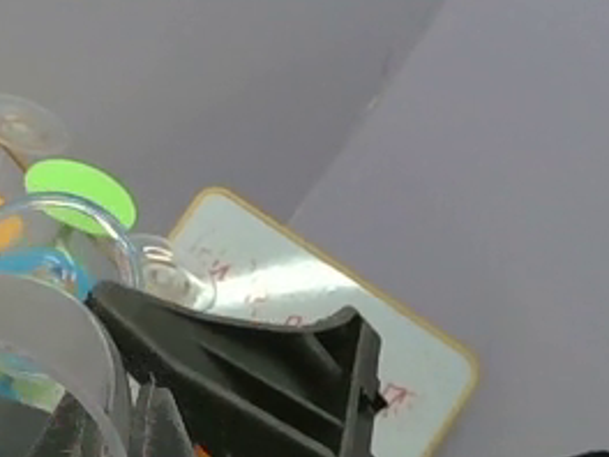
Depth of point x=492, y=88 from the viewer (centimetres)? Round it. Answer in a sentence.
It's about 105 cm away.
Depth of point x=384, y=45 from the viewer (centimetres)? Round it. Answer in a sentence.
It's about 109 cm away.
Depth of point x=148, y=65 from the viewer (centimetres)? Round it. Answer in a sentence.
It's about 91 cm away.
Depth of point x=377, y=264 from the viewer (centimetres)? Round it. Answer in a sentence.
It's about 114 cm away.
